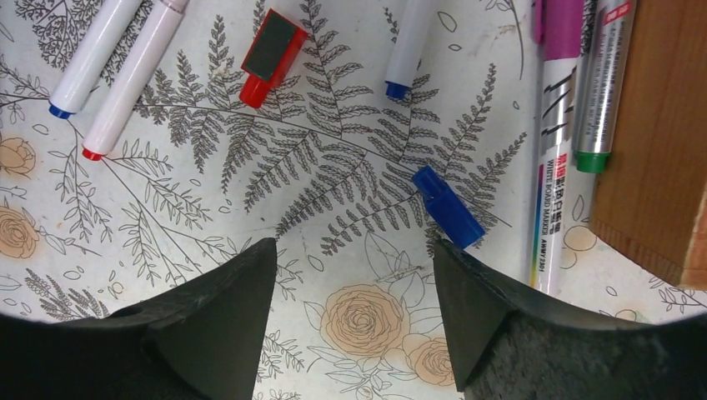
To guide a person at the camera from the magenta marker seen at (554,142) to the red cap seen at (274,57), do I say go right or left?
left
Would a hand coming straight in from the left edge of the frame pass the red cap seen at (274,57)'s horizontal position before reaching the blue cap seen at (447,207)'s?
yes
Which direction, right or left, in the image should the green-ended marker seen at (604,83) be carried to place it onto the blue cap seen at (447,207)?
left
Stitching this image onto the right end of a panorama, would the magenta marker seen at (554,142) sit nearer the stitch line than the far edge?
no
